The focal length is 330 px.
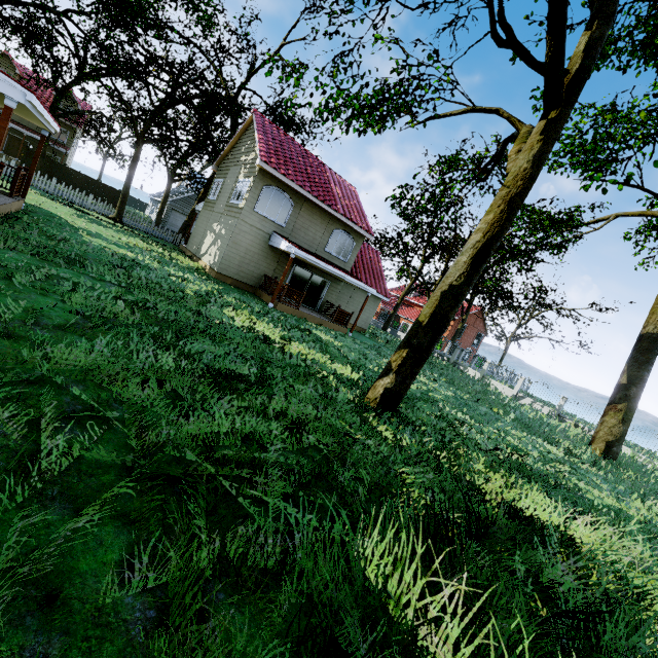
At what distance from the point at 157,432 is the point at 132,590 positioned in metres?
1.56

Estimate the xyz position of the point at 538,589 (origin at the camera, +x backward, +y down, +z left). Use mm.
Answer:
(-3758, 2977, -2390)

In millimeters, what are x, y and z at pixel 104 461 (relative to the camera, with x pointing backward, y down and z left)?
(-2740, 1100, 1871)

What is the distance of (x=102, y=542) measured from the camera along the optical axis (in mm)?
2115

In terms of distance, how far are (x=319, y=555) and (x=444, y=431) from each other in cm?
660

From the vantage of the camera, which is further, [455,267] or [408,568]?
[455,267]

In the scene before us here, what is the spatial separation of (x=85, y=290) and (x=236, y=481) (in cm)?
563

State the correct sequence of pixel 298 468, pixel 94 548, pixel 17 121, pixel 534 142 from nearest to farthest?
pixel 94 548 → pixel 298 468 → pixel 534 142 → pixel 17 121

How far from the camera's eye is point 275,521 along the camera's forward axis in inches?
116

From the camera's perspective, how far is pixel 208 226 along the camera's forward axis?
20703 mm

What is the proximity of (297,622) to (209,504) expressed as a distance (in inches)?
42.2

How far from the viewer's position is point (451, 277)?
755cm

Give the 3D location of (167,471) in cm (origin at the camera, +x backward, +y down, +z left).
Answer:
(-288, 125, 142)

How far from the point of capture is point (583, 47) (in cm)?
745

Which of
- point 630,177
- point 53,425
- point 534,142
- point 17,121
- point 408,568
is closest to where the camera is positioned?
point 53,425

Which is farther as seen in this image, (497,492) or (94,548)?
(497,492)

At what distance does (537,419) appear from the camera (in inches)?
649

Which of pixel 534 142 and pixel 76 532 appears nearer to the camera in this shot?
pixel 76 532

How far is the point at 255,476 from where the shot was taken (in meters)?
3.42

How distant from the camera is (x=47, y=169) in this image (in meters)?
32.5

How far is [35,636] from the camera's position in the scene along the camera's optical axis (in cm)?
157

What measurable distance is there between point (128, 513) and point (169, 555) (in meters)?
0.56

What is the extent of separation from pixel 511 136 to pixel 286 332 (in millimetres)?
9824
